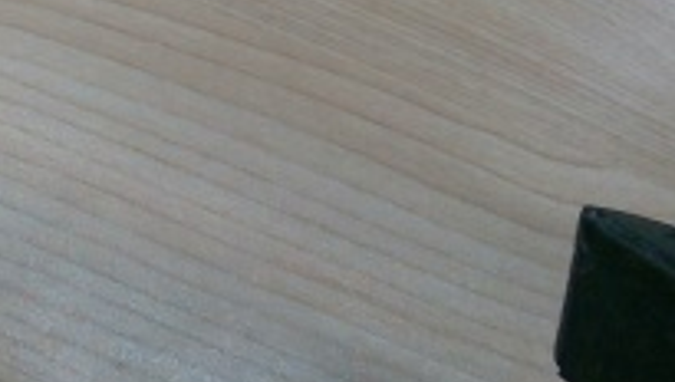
What is the distance between the camera and the point at (472, 34)? Tell me briefly.
=> Estimated at 7.0 inches.
What's the as-the-crow-flies distance from the point at (472, 34) to the point at (97, 344)? Tell me briefly.
=> Looks like 4.4 inches.
Could you estimate how far the point at (488, 70) is from the camera? Tell me briefly.
=> Around 6.8 inches.
Is the point at (297, 37) at less than 3.1 inches from the camera?
=> no
How much distance separates the camera from the point at (169, 77)? Answer in a sentence.
=> That's 5.9 inches.
I need to know: is the point at (255, 83) nearer the camera than the point at (97, 344) is?
=> no
If you stretched a string from the point at (255, 83) straight to the point at (488, 70), how long would it be? Answer in a sentence.
=> My estimate is 2.1 inches.
